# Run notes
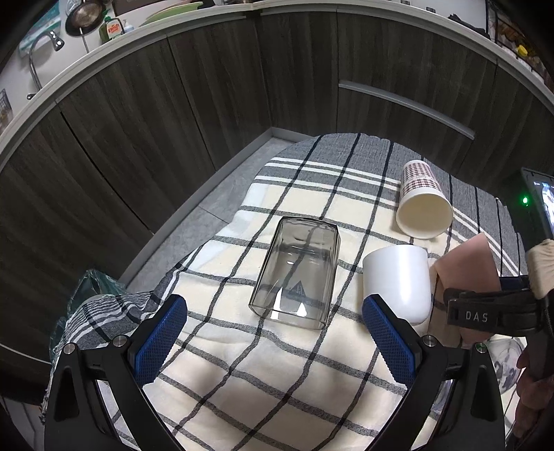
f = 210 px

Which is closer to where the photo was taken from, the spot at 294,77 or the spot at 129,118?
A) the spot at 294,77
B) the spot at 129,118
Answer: B
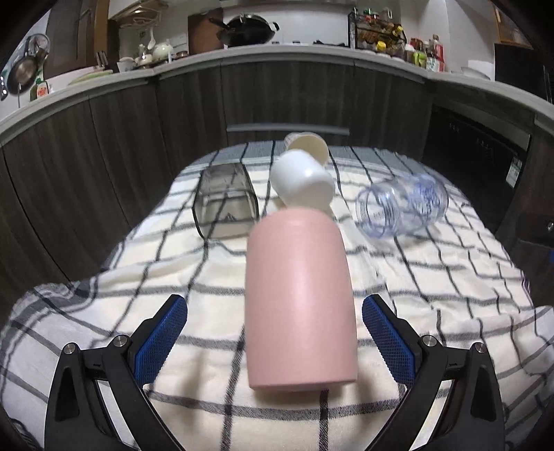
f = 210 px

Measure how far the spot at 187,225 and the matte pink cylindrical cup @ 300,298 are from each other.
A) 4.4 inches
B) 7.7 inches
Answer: B
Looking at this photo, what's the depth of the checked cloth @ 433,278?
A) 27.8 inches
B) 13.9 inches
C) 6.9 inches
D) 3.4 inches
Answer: C
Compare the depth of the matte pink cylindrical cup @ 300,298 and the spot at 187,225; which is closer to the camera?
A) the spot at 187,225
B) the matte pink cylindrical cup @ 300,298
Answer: B
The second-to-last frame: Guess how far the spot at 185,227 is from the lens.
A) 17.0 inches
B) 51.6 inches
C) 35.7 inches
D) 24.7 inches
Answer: C
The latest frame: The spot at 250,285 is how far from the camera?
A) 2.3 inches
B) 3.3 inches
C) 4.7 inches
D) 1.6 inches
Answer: C
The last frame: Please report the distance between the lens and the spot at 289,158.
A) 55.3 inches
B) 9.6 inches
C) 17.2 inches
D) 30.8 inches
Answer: B
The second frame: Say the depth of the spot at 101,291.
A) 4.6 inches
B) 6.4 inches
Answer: B
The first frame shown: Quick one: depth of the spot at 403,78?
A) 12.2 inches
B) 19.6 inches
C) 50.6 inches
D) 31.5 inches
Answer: B
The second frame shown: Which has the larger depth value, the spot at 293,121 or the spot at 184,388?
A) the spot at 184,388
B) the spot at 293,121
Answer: B
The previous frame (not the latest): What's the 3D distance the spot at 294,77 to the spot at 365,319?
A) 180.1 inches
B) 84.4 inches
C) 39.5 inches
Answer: C
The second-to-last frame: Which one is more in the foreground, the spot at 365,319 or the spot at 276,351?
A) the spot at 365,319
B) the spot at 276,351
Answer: A
